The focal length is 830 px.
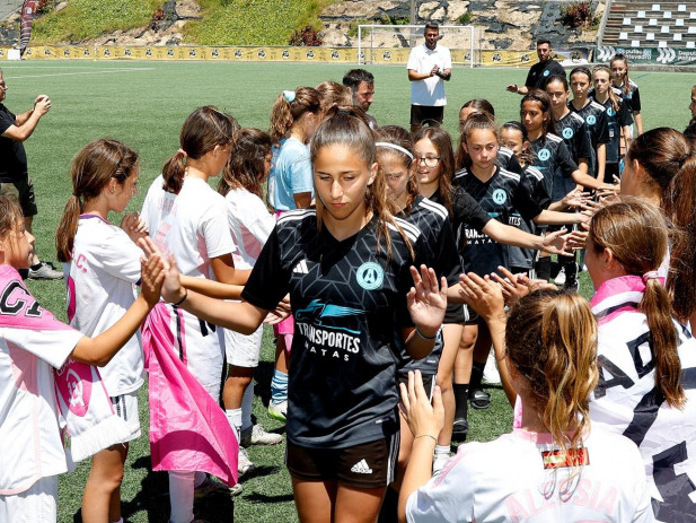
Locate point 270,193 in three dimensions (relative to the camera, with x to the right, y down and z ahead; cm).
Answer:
(-62, -54, 654)

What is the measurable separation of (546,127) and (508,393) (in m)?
5.99

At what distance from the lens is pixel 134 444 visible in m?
5.67

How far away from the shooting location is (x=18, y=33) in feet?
201

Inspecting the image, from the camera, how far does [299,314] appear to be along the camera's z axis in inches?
133

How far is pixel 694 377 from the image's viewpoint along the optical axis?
282cm

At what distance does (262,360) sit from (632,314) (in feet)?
15.7

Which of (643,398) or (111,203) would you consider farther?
(111,203)

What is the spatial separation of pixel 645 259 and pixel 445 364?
2208 millimetres

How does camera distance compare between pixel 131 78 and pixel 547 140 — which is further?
pixel 131 78

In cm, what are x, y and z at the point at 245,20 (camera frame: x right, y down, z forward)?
(-736, -1724, 5934)

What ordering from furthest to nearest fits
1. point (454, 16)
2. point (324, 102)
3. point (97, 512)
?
point (454, 16)
point (324, 102)
point (97, 512)

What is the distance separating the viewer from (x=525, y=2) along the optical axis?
53813mm

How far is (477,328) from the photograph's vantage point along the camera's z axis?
20.1 feet

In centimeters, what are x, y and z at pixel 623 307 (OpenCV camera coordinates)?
(95, 16, 286)

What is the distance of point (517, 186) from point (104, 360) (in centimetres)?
347

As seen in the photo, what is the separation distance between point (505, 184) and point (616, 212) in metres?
2.91

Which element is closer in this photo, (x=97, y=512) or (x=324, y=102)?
(x=97, y=512)

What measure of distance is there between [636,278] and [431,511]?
1114mm

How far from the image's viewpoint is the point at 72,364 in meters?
3.58

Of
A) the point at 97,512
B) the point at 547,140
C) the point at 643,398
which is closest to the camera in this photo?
the point at 643,398

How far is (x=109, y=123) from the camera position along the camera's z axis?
20.8 meters

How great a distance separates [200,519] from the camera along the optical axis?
4.73 m
